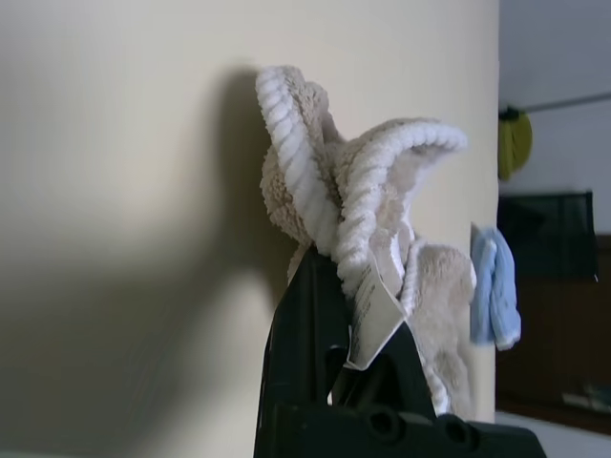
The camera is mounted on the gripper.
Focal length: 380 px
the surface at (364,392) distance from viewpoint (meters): 0.084
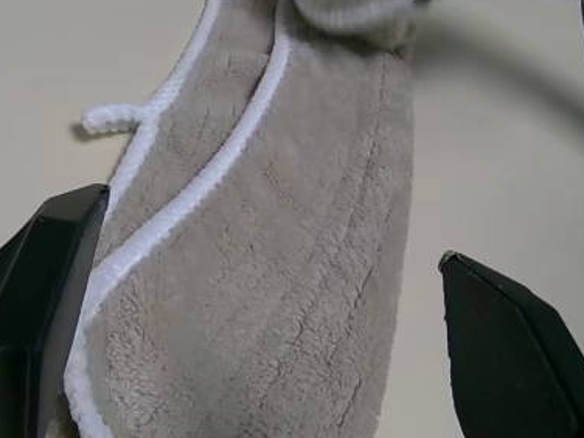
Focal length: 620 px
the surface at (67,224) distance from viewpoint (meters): 0.098
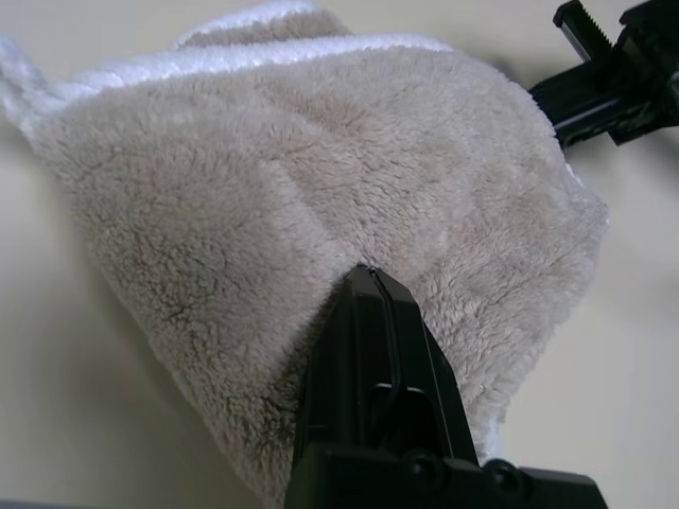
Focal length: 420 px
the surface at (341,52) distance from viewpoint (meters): 0.212
